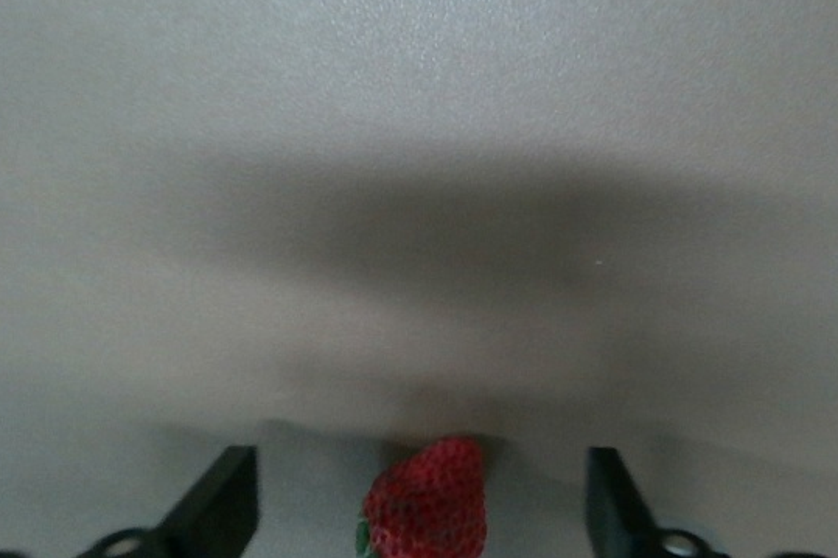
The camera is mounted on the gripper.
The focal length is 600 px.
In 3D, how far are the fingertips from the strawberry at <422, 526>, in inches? 0.9 inches
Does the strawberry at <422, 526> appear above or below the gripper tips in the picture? below
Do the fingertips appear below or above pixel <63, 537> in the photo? above
